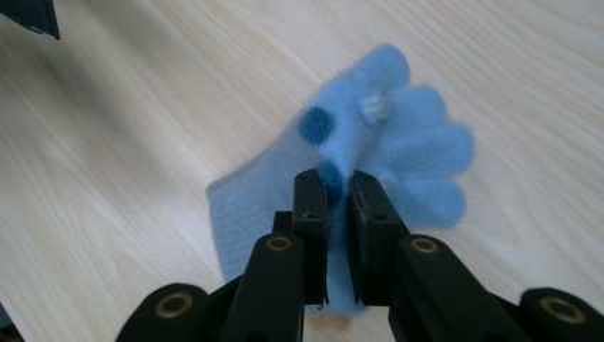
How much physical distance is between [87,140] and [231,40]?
112 millimetres

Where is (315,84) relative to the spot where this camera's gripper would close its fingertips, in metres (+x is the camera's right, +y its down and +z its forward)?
(0.000, -0.059, 0.077)

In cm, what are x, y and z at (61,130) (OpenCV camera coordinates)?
(-15.6, -2.6, 20.0)

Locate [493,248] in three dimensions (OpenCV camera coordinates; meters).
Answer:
(0.102, 0.041, 0.163)

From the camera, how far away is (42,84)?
209 mm

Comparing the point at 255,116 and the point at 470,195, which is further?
the point at 255,116

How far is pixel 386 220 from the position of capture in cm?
6.4

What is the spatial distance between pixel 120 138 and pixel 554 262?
257 millimetres

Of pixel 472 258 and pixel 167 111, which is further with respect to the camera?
pixel 167 111

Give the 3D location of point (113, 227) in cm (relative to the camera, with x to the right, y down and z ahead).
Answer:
(-11.3, 3.4, 18.5)

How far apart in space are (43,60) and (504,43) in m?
0.300

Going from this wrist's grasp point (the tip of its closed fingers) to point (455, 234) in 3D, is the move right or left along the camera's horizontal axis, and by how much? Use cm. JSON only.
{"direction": "right", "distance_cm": 7.4}

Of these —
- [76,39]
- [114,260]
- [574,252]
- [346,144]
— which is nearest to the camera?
[346,144]

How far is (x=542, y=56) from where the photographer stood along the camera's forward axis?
7.01 inches

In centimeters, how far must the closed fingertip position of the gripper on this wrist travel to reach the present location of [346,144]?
2.7

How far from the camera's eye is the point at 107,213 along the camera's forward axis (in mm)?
187

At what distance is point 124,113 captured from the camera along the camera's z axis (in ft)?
0.650

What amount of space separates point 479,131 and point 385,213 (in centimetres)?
14.0

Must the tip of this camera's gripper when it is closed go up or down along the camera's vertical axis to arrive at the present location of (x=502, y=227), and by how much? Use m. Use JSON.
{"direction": "down", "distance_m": 0.024}

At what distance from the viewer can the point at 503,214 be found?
0.165 metres

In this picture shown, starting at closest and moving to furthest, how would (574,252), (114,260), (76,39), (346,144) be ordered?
(346,144), (574,252), (114,260), (76,39)

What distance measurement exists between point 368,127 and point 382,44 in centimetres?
11.5

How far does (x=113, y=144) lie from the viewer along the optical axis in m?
0.195

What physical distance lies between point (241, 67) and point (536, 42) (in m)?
0.177

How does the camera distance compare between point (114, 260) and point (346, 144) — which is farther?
point (114, 260)

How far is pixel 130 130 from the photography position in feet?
0.641

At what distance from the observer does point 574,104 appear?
0.562 feet
